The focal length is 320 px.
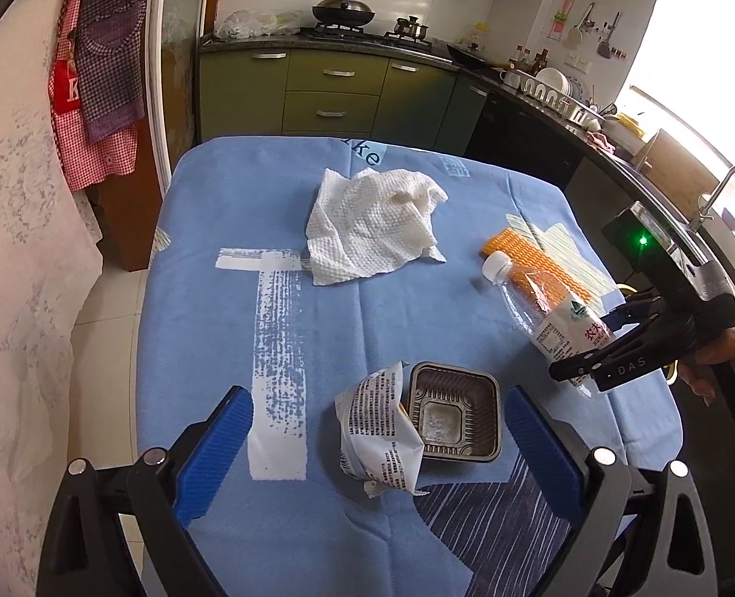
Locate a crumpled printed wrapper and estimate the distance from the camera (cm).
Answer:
[378, 438], 16.5 cm

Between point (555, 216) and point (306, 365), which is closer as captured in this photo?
point (306, 365)

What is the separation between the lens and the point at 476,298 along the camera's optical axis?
0.30m

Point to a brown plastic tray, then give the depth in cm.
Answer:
(455,412), 22.1 cm

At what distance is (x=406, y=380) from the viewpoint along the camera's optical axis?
23.3 centimetres

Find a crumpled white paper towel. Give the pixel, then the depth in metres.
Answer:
[373, 222], 0.309 metres

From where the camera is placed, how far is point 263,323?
0.785 ft

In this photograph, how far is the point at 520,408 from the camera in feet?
0.31

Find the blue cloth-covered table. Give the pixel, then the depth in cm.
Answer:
(286,212), 32.6 cm

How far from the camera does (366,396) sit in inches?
6.78

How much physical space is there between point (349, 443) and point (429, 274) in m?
0.20

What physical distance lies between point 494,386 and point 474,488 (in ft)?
0.26

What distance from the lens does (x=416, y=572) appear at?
0.465ft

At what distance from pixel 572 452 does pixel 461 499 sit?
0.496 feet

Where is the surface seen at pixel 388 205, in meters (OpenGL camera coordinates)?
(0.021, 0.096, -0.315)

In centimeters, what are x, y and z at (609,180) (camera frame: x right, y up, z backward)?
(78.0, 38.7, -74.6)

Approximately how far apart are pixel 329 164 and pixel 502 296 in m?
0.27

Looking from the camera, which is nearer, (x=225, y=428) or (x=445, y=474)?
(x=225, y=428)

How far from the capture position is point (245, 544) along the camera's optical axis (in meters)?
0.14

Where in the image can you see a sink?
(665,207)

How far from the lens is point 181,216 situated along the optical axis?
295mm

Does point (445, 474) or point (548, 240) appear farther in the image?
point (548, 240)
